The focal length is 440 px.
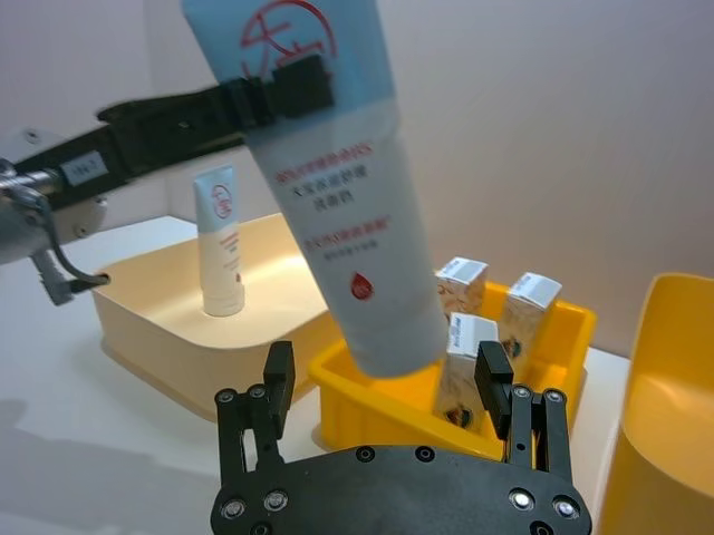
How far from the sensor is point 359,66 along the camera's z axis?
15.3 centimetres

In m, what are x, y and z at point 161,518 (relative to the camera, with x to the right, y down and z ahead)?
(-0.132, 0.168, 0.290)

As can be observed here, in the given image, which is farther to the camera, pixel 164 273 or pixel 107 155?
pixel 164 273

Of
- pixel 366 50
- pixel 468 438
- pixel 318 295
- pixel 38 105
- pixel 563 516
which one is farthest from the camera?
pixel 38 105

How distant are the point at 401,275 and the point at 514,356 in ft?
0.85

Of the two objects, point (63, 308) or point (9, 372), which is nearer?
point (9, 372)

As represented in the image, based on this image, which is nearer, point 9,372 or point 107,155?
point 107,155

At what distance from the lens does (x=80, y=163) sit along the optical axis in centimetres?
17.7

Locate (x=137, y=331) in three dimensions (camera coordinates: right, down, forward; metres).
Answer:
(-0.198, 0.058, 0.390)

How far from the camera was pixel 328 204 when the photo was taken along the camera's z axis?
170 mm

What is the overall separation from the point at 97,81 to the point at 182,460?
27.56 inches

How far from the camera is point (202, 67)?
732 mm

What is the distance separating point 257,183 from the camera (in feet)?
2.44

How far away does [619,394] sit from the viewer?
42.7 centimetres

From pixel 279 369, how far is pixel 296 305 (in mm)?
414

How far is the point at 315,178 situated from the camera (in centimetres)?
16.6

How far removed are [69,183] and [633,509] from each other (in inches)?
11.88

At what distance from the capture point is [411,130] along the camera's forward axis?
55.4cm

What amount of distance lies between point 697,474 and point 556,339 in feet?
0.50

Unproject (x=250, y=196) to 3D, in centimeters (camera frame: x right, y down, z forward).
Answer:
(-18.9, -12.4, 76.4)

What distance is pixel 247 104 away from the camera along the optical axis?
0.502 ft

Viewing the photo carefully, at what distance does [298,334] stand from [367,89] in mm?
254

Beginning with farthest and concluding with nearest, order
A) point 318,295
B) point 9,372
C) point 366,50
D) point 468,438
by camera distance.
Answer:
point 318,295 → point 9,372 → point 468,438 → point 366,50
